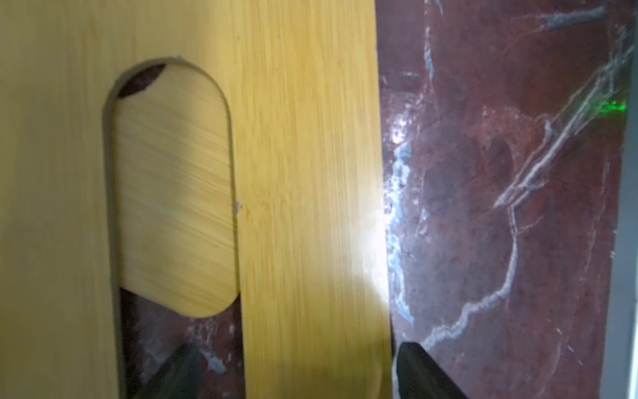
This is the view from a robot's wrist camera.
From the viewpoint of this shot, is the bamboo lid seen at (310, 97) under 200 millimetres away?
Yes
Depth to the surface at (30, 121), please. Use millimeters. Digits only.
82
What distance separates the surface at (160, 24) from the camera in millimeters? Digits only.
86
If I drew a straight line from the surface at (569, 15) to the bamboo lid seen at (310, 97), how long would it be in millimeters? Digits only.
99
Quick one: depth of the surface at (21, 150) in millimeters? Digits only.
82
From the camera's point of view, is the surface at (426, 345) more than 160 millimetres away?
No
What depth does the camera see the surface at (569, 15) at in millimeters? Digits only.
113
